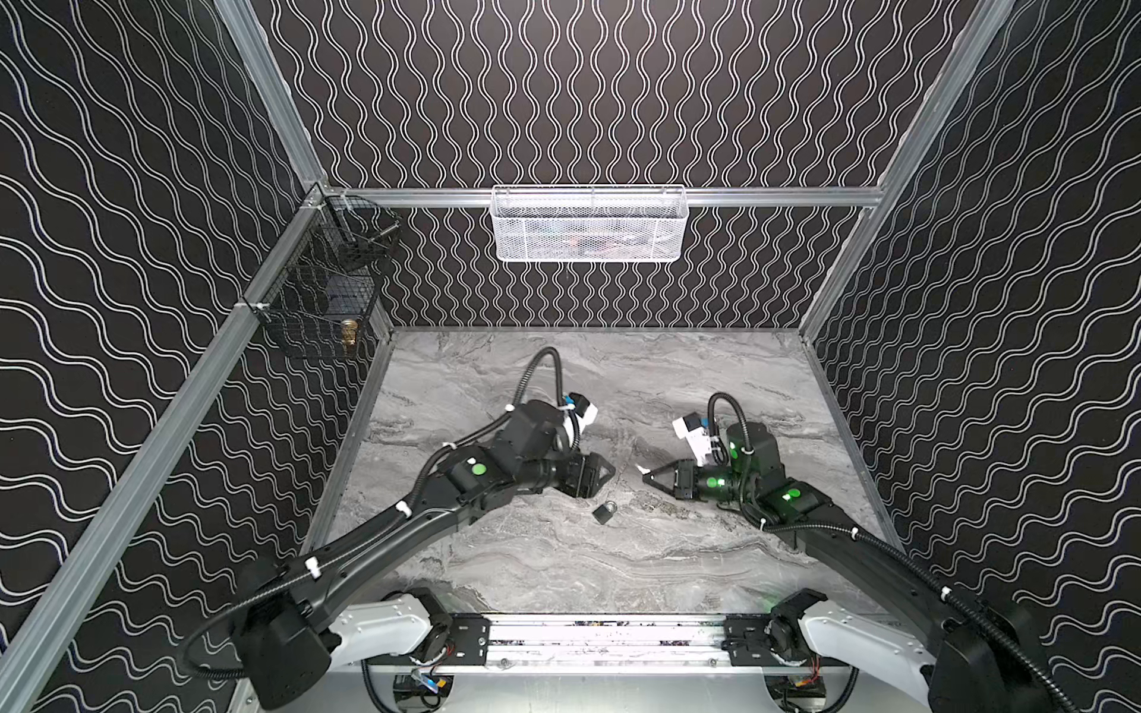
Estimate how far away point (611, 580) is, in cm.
82.4
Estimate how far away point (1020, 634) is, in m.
0.41
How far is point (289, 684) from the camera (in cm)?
41.8
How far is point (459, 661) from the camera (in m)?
0.73
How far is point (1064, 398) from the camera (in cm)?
58.3
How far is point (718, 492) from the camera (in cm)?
68.6
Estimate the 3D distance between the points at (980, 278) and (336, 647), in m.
1.04
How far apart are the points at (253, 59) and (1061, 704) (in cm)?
128.1
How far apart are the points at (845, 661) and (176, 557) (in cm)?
91.5
